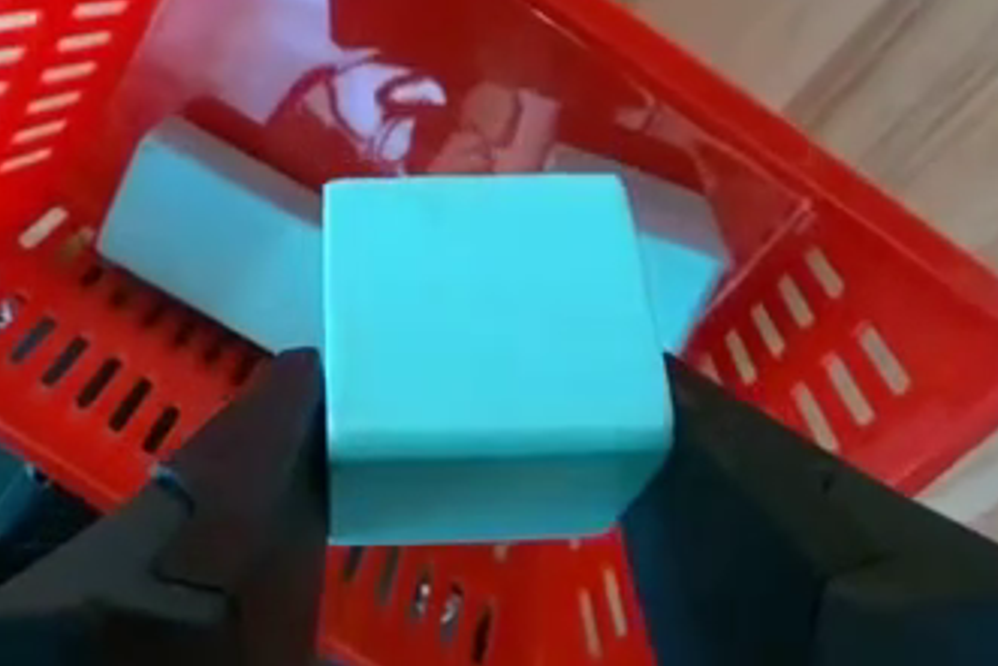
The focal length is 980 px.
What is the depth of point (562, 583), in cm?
18.7
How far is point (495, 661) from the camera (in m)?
0.177
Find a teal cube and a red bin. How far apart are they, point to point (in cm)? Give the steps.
Teal cube: pixel (486, 357), depth: about 8.9 cm
Red bin: pixel (13, 70), depth: about 16.3 cm
Gap across the image: about 8.1 cm
Depth gap = 16.3 - 8.9 = 7.4 cm
Total distance = sqrt(gap across the image^2 + depth gap^2) = sqrt(8.1^2 + 7.4^2) = 11.0 cm
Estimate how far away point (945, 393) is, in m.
0.128
